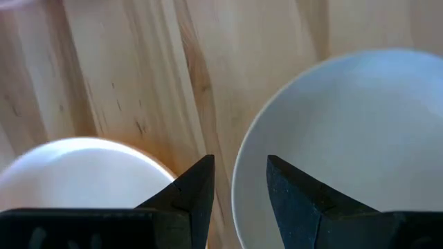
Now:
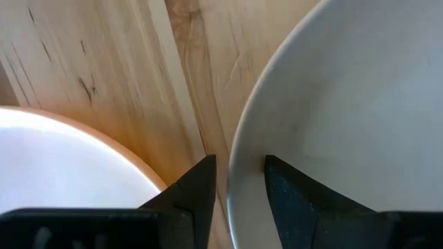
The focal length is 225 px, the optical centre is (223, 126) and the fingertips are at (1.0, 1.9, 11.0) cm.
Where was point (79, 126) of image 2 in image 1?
[134, 148]
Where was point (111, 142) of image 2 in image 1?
[153, 159]
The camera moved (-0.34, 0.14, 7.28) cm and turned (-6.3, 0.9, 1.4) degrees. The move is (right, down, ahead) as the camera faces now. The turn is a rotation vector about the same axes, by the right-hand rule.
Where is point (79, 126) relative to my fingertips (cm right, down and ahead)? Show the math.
Match in image 1: (134, 148)
Lens distortion: small
Corrected for the turn = (134, 148) rotated by (6.3, -0.9, -1.4) degrees = (131, 125)
Shift in x = 131 − 79 = 52 px
Pixels from centre = 131 − 223 = -92 px
Depth = (focal length × move right − pixels from centre × move ahead) / shift = (225 × (-0.34) − (-92) × 7.28) / 52 = (-76.5 − (-669.76)) / 52 = 593.26 / 52 = 11.4 cm
Right of the camera = (x − centre x) × depth / focal length = (79 − 223) × 11.4 / 225 = -7.3 cm
Down from the camera = (y − centre y) × depth / focal length = (126 − 126) × 11.4 / 225 = 0.0 cm
Offset = (right, down, depth) − fingertips = (-7.3, 0.0, 11.4) − (1.0, 1.9, 11.0) = (-8.3, -1.9, 0.4) cm
Would closing now pinch that exact spot? no
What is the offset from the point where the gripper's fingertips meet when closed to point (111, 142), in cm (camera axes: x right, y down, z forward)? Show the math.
Match in image 1: (153, 159)
Lens distortion: small
Corrected for the turn = (153, 159) rotated by (6.3, -0.9, -1.4) degrees = (150, 136)
Shift in x = 150 − 111 = 39 px
Pixels from centre = 150 − 223 = -73 px
Depth = (focal length × move right − pixels from centre × move ahead) / shift = (225 × (-0.34) − (-73) × 7.28) / 39 = (-76.5 − (-531.44)) / 39 = 454.94 / 39 = 11.7 cm
Right of the camera = (x − centre x) × depth / focal length = (111 − 223) × 11.7 / 225 = -5.8 cm
Down from the camera = (y − centre y) × depth / focal length = (142 − 126) × 11.7 / 225 = 0.8 cm
Offset = (right, down, depth) − fingertips = (-5.8, 0.8, 11.7) − (1.0, 1.9, 11.0) = (-6.8, -1.1, 0.7) cm
Would closing now pinch that exact spot? no
